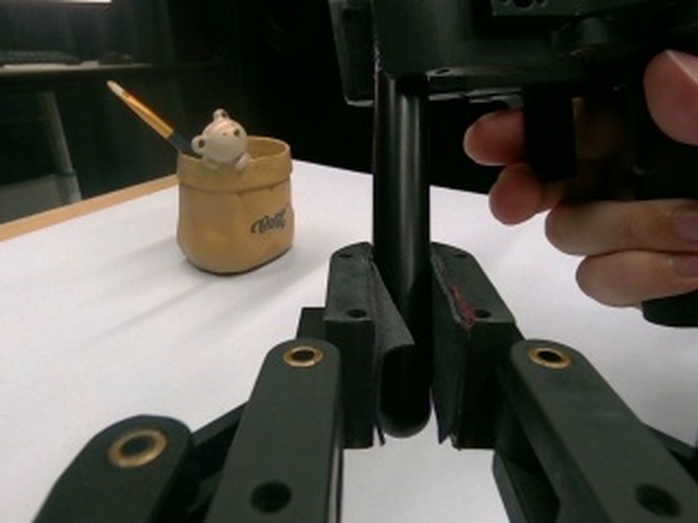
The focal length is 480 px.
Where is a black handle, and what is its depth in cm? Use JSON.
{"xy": [400, 197], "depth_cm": 8.8}
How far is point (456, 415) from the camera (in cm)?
7.4
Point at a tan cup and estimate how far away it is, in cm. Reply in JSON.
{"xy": [232, 214], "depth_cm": 30.5}
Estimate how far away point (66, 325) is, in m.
0.270
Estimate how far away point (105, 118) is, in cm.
180.7
